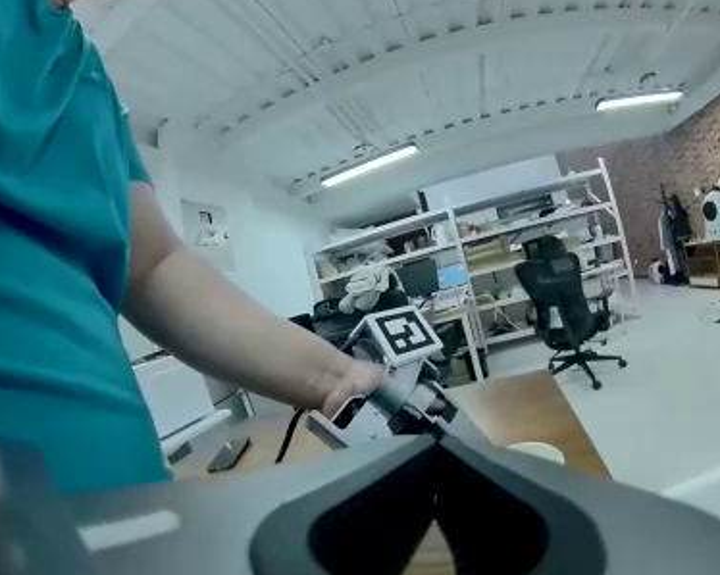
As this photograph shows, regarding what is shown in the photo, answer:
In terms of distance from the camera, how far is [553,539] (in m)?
0.04

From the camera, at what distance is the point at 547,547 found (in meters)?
0.04

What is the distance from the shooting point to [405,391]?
0.29m

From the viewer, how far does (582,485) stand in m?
0.05

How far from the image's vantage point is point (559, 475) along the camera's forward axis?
0.06 metres

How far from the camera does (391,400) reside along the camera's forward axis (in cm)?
29.5

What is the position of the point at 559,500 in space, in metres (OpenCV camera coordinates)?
(0.043, 0.051, 0.047)

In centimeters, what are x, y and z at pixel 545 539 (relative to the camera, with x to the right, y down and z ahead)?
(3.5, 5.4, 4.1)

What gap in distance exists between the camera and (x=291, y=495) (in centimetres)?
6.6

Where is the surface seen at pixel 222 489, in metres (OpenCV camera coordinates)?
(-0.039, 0.051, 0.068)

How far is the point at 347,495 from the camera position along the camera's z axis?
65 millimetres

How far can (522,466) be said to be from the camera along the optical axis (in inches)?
2.60
